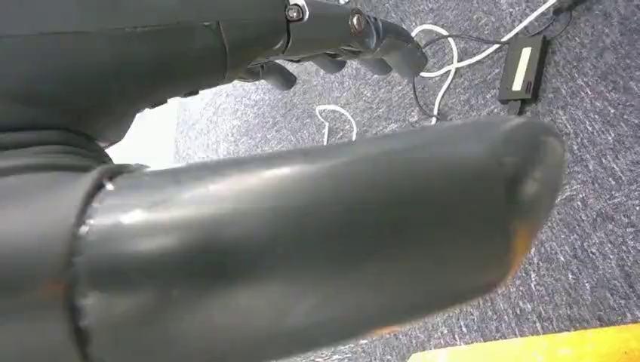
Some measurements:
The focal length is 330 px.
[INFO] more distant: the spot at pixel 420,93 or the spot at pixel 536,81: the spot at pixel 420,93
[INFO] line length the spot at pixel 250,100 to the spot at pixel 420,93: 21.4 inches
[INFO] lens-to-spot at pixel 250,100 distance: 37.2 inches
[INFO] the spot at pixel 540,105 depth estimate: 17.1 inches
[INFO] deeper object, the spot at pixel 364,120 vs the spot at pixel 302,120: the spot at pixel 302,120
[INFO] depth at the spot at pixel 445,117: 20.8 inches
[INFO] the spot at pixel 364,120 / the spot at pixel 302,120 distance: 7.6 inches
